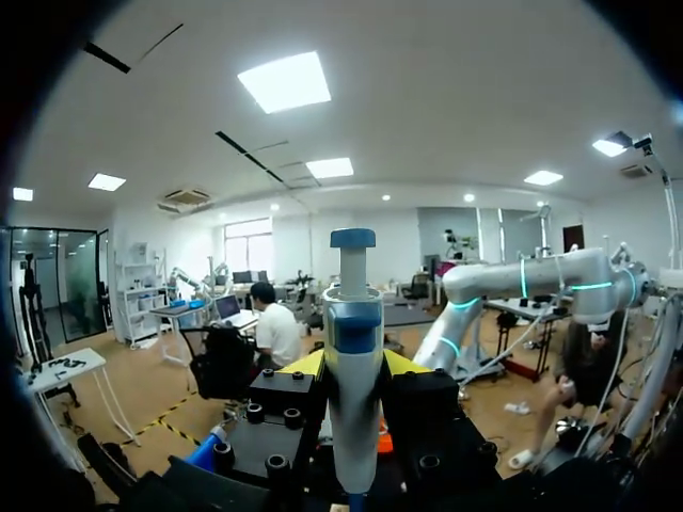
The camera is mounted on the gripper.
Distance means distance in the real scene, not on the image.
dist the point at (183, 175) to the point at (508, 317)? My estimate is 577.3cm.
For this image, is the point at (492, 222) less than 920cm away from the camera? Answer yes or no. yes
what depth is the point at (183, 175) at The depth is 233.9cm.
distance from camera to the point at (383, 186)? About 371.1cm from the camera.
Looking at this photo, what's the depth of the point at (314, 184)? I'd say 369.5cm.
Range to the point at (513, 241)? Around 504.0cm.
